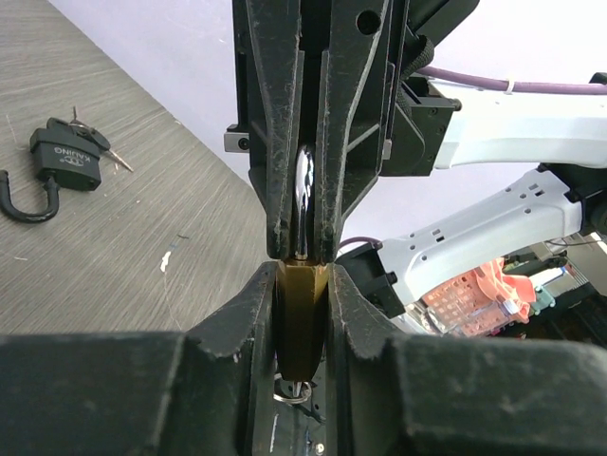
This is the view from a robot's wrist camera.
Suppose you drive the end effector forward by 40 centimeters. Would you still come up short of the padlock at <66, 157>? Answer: No.
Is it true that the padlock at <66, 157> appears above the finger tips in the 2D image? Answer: Yes.
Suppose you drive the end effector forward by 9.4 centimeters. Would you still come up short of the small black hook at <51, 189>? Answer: Yes.
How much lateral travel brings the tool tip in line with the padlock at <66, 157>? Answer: Left by 21.9 centimeters.
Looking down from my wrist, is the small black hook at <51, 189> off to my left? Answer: Yes.
